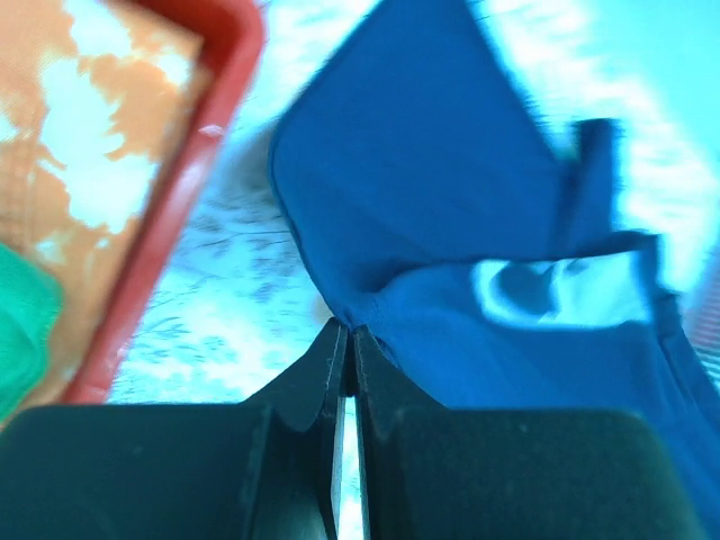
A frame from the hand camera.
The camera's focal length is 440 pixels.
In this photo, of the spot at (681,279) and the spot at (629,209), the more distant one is the spot at (681,279).
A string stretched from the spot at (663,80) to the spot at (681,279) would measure 26.9 centimetres.
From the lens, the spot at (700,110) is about 52.5 centimetres away.
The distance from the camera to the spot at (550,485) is 2.9 centimetres.
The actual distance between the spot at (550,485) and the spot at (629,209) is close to 59.5 centimetres.
